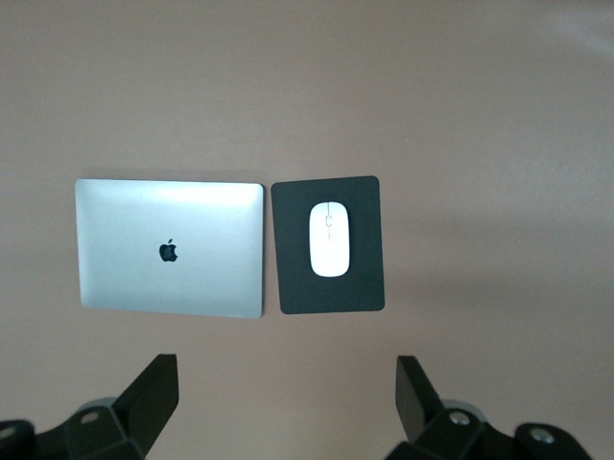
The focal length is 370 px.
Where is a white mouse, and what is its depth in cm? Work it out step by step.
Location: (329, 225)
Edge pixels: (327, 202), (331, 276)
Size in the image = √((331 - 327)² + (276 - 202)²) = 74 px
Actual size ≈ 11.2 cm
Depth = focal length × actual size / size in the image = 370 × 11.2 / 74 = 56.0 cm
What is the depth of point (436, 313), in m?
0.574
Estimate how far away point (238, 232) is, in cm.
57.2
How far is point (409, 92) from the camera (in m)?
0.539
